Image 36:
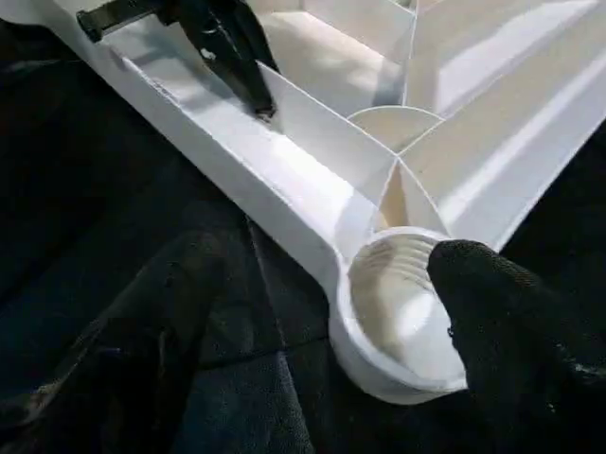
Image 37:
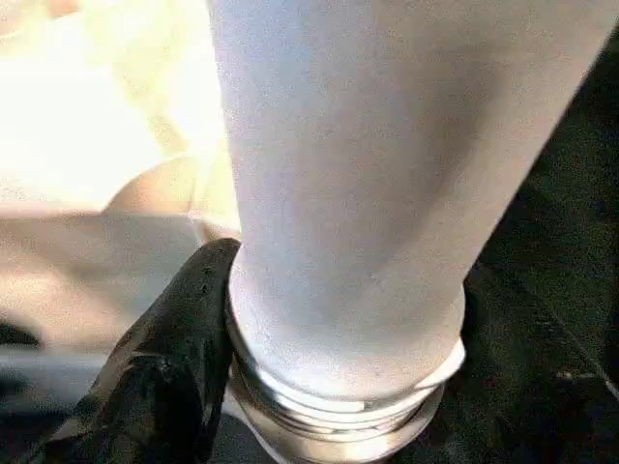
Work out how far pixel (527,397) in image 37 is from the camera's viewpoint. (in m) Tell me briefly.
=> Around 0.064 meters.
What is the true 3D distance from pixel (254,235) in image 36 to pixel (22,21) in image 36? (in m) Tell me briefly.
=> 0.233 meters or so.
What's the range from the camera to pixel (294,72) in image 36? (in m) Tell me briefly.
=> 0.267 meters, roughly.
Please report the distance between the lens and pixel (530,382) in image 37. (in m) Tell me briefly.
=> Looks like 0.065 meters.
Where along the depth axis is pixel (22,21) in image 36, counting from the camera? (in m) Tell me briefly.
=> Looks like 0.259 meters.
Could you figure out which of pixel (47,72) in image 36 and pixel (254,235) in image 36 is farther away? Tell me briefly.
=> Pixel (47,72) in image 36.
